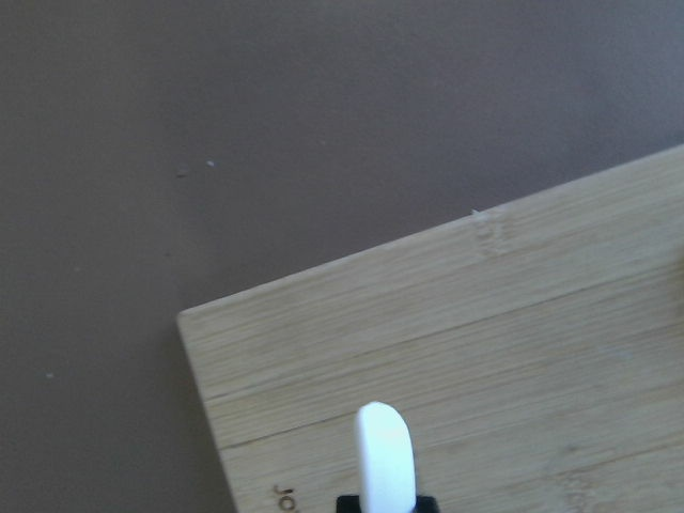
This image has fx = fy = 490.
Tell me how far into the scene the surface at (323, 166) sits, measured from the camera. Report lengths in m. 0.230 meters
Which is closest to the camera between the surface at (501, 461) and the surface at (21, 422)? the surface at (501, 461)
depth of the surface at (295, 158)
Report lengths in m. 0.232 meters
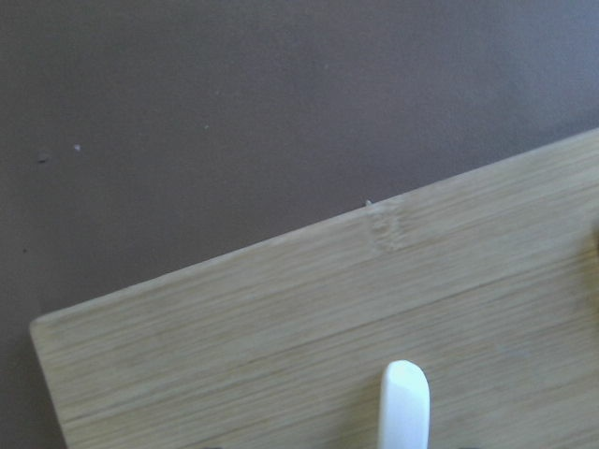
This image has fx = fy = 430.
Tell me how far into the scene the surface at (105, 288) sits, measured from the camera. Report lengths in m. 0.182 meters
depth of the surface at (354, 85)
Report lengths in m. 0.182 meters
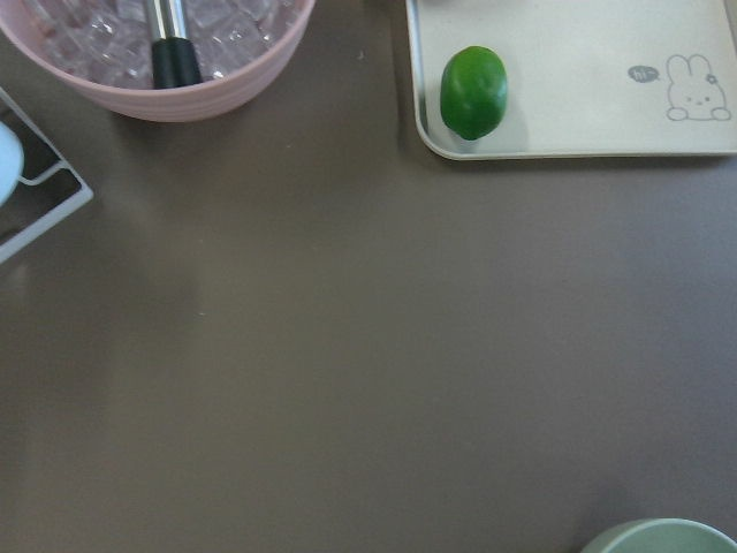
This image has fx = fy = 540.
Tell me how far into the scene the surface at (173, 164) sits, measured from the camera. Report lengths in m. 0.388 meters
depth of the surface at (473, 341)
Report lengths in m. 0.385 meters
